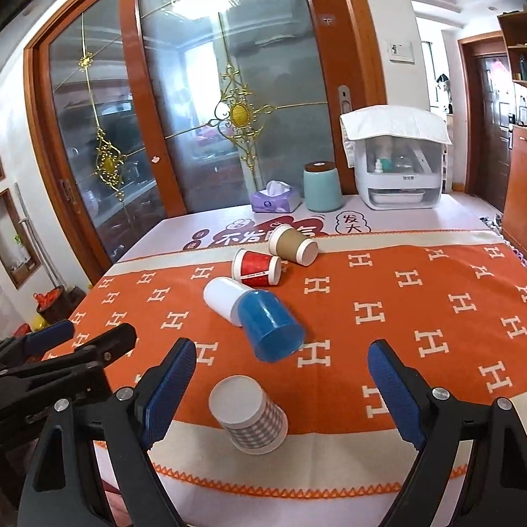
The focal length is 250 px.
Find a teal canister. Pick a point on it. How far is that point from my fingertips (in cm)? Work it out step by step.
Where the fingertips would meet: at (284, 346), depth ≈ 12.9 cm
Teal canister: at (322, 187), depth ≈ 67.4 cm
Ahead = object depth - fingertip depth = 67.4 - 12.9 = 54.5 cm
Right of the fingertips ≈ 11.4 cm
Down from the fingertips ≈ -29.8 cm
Straight-line distance = sqrt(ahead^2 + right^2 + down^2) = sqrt(54.5^2 + 11.4^2 + (-29.8)^2) = 63.2 cm
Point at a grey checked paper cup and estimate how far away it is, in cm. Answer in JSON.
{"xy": [249, 418], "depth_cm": 19.8}
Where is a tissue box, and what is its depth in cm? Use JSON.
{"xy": [275, 199], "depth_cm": 74.5}
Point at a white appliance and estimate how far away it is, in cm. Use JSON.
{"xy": [397, 164], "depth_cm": 59.7}
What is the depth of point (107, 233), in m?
1.221
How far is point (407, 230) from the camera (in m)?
0.560
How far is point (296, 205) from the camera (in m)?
0.776
